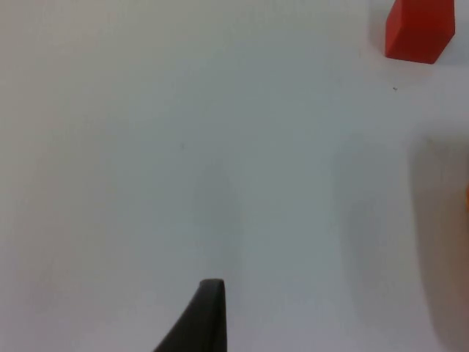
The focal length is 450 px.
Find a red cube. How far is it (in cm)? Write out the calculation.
Position in the image: (419, 29)
Endpoints: (385, 32), (454, 32)
Size in pixels = 454 - 385 = 69 px
Real size ≈ 6.8 cm
Distance from the camera = focal length * real size / size in pixels = 450 * 6.8 / 69 = 44.3 cm
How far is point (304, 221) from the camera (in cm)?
39.0
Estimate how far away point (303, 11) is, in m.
0.477
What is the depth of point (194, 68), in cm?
44.8
